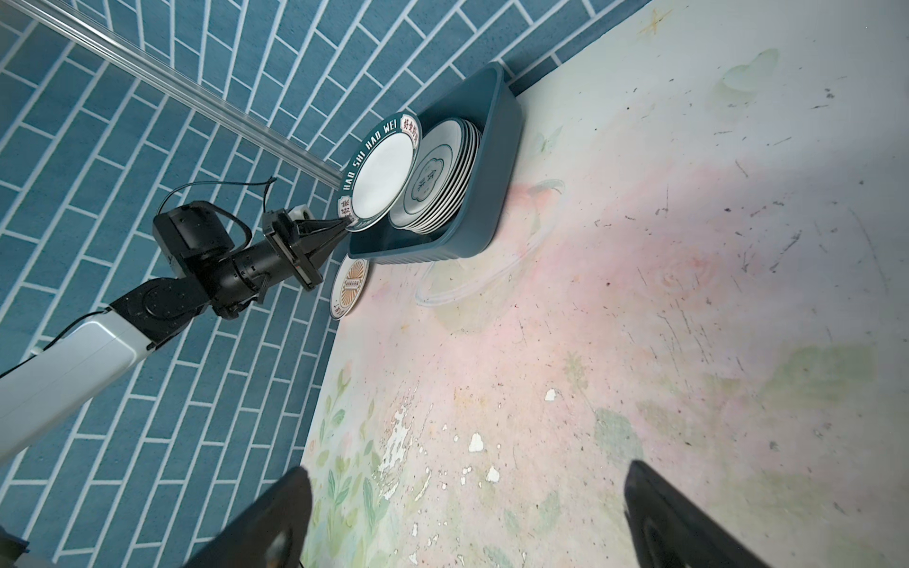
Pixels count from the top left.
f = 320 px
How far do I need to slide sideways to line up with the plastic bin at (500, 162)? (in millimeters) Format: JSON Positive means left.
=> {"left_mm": -54}
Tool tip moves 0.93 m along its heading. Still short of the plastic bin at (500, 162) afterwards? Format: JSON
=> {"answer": false}
